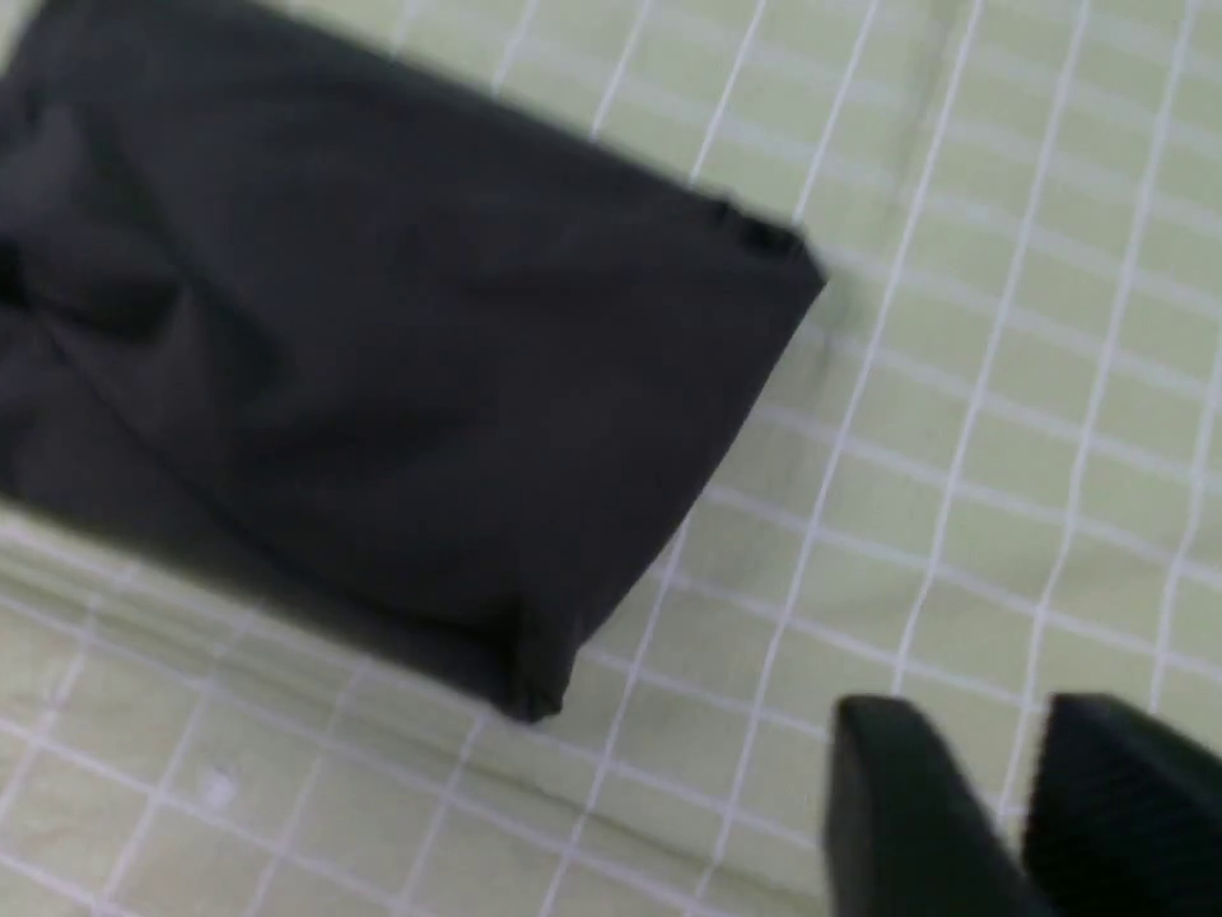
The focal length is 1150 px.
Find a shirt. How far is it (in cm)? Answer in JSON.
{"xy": [299, 357], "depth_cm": 42.6}
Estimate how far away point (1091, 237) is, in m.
0.524
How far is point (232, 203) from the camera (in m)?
0.457
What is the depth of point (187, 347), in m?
0.408
